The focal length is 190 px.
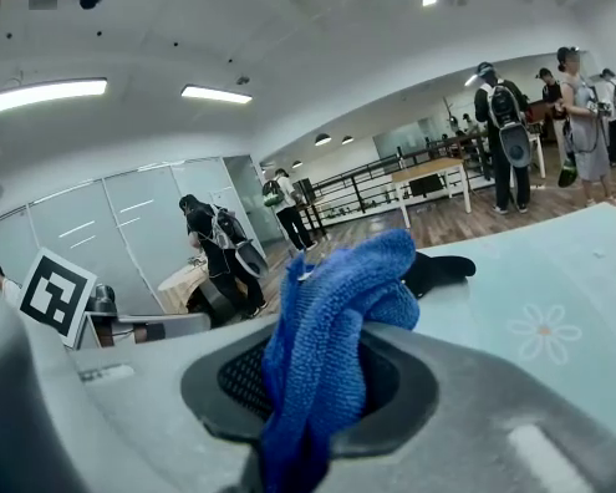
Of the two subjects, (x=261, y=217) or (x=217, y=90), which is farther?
(x=261, y=217)

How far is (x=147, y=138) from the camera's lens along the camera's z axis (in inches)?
85.77

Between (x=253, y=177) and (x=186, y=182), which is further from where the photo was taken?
(x=253, y=177)

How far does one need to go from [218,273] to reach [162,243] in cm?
136.4

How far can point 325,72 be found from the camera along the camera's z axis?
2774 millimetres

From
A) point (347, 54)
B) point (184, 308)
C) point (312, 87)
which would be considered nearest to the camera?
point (184, 308)

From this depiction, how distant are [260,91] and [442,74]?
3.738m

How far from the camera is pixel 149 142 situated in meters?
2.221

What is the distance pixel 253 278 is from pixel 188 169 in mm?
2318

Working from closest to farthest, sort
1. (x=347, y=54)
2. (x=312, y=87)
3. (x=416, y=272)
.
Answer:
(x=416, y=272) < (x=347, y=54) < (x=312, y=87)

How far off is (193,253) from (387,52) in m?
4.920

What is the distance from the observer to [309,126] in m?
3.489

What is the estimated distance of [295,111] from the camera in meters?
3.430

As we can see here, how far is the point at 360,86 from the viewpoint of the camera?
2695 mm

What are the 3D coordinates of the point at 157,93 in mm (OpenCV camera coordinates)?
(-2506, -2371, 1955)

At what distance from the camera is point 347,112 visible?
3.041m

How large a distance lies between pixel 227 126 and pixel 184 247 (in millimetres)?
2810

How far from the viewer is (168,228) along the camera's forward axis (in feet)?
8.154

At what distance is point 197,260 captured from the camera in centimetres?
238.7

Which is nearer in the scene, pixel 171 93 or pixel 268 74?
pixel 171 93

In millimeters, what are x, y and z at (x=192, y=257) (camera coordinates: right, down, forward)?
(-1836, 206, 2741)

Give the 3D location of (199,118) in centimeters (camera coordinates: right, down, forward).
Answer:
(-221.5, -248.6, 293.1)

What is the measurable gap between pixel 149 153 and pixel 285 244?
3.273 m
